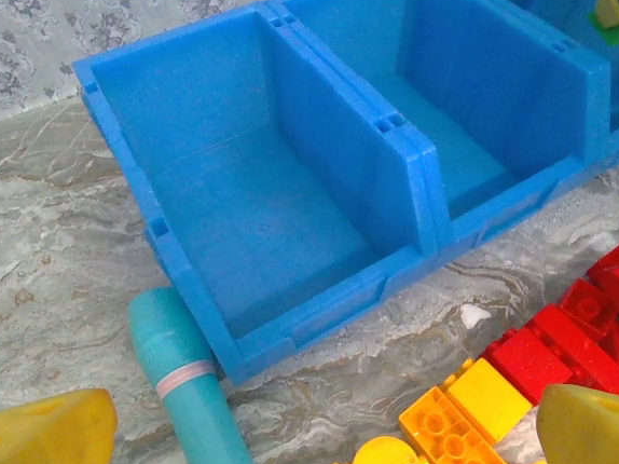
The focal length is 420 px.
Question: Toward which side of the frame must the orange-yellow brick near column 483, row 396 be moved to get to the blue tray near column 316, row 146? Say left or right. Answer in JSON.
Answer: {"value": "left"}

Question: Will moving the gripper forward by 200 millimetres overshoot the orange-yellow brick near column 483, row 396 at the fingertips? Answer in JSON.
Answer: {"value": true}

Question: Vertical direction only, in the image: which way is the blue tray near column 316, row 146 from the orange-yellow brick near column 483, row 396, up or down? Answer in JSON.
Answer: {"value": "up"}

